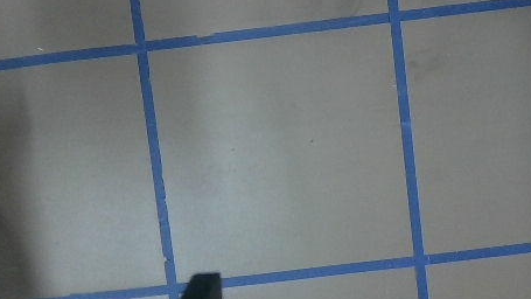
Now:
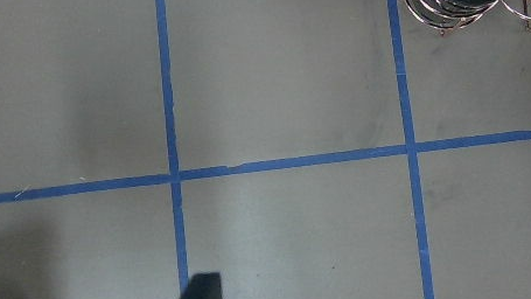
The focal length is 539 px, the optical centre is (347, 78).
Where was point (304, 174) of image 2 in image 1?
[280, 44]
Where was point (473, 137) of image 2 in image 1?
[460, 4]
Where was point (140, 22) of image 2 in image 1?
out of view
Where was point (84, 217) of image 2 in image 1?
[46, 91]
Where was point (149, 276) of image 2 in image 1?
[119, 150]
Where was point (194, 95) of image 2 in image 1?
out of view
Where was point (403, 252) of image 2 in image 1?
[384, 125]
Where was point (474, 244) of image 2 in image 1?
[458, 116]
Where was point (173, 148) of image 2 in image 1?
[138, 17]
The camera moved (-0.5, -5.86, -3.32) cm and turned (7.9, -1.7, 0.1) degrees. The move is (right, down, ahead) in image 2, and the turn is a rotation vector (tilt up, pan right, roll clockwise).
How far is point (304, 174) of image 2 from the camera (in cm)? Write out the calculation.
Match in image 1: (280, 44)
Lens distortion: small
With the camera's turn undone = (280, 44) rotated by (-7.9, 1.7, -0.1) degrees = (296, 119)
Parallax in y = 119 − 174 = -55 px
Pixels from centre = 119 − 78 = 41 px
Depth = (focal length × move down − pixels from centre × move ahead) / parallax = (539 × (-5.86) − 41 × (-3.32)) / (-55) = (-3158.54 − (-136.12)) / (-55) = -3022.42 / (-55) = 55.0 cm
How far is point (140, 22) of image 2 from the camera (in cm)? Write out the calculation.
Match in image 1: out of view, so can't triangulate
Depth ≈ 56.5 cm
